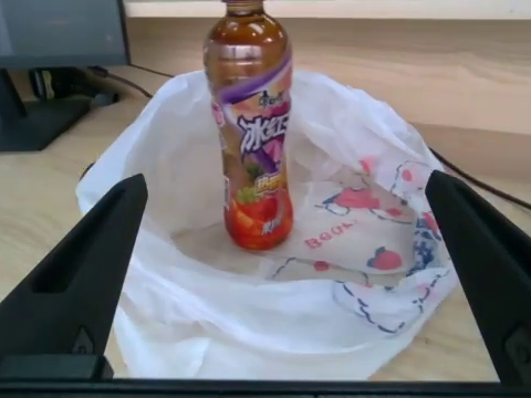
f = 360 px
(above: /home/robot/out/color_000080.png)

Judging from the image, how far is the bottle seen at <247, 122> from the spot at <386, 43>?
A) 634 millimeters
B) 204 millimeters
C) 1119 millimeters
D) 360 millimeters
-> D
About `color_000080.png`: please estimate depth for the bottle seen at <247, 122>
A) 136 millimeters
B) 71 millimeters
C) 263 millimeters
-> C
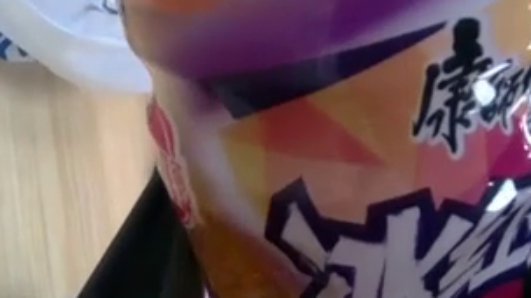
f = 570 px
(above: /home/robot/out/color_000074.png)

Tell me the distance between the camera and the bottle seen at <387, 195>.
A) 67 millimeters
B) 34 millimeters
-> A
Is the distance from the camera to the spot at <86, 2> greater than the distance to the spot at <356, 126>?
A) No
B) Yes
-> B
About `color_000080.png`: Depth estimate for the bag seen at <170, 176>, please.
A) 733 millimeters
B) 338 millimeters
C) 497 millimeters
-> B
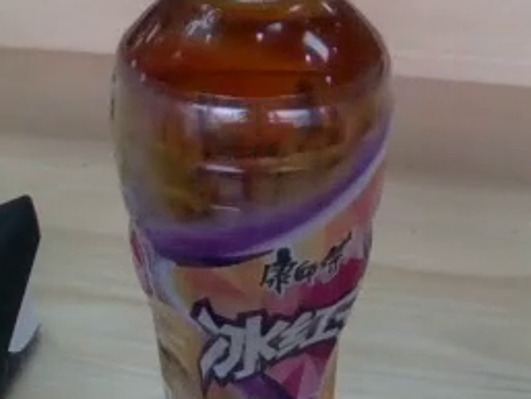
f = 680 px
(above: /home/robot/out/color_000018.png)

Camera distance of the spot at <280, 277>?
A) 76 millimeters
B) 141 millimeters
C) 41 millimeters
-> B
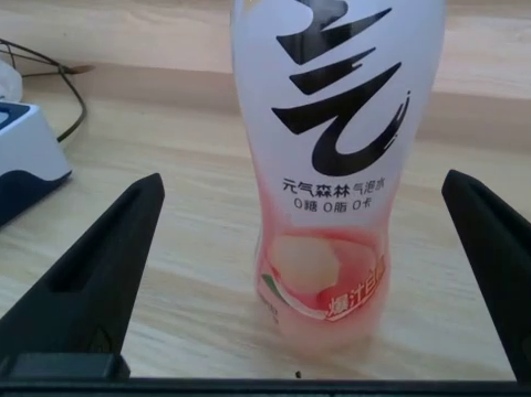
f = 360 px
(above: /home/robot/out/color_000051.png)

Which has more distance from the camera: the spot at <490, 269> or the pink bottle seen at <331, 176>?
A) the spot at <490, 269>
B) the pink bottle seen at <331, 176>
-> B
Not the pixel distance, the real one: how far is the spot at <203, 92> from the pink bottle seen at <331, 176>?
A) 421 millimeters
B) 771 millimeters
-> A
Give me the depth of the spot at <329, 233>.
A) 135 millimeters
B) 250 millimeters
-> A
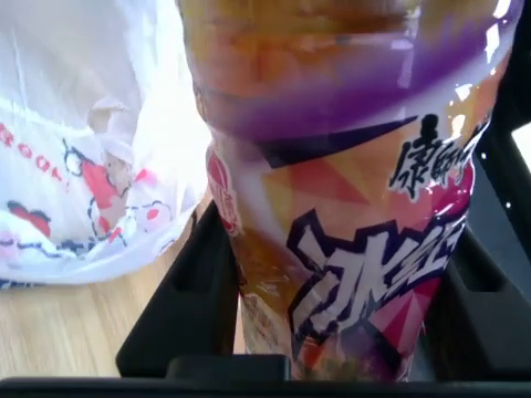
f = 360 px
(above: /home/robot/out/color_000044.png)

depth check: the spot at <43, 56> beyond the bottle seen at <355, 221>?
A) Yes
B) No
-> A
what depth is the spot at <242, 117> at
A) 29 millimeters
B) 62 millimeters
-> B
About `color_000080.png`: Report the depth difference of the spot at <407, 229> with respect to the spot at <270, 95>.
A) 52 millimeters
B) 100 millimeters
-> B
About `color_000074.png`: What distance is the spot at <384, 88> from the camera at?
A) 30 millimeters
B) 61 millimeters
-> B
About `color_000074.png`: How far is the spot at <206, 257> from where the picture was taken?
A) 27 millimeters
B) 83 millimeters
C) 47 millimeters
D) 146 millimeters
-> B
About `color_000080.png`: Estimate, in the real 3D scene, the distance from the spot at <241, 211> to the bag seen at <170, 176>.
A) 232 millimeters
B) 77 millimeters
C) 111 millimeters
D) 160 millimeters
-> B
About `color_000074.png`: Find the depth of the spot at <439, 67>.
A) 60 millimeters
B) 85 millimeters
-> A
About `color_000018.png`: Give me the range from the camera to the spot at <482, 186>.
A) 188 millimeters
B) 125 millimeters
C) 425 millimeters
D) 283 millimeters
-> C
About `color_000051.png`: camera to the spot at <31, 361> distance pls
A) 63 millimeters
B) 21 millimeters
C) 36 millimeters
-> A
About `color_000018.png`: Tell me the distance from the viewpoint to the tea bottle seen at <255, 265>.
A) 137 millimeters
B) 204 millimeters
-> A
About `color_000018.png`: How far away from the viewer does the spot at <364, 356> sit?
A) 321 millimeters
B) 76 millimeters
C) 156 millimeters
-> A
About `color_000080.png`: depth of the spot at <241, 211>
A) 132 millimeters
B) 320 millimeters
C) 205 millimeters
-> B
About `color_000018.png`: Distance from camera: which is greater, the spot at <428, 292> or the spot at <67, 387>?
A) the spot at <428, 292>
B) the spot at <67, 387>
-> A
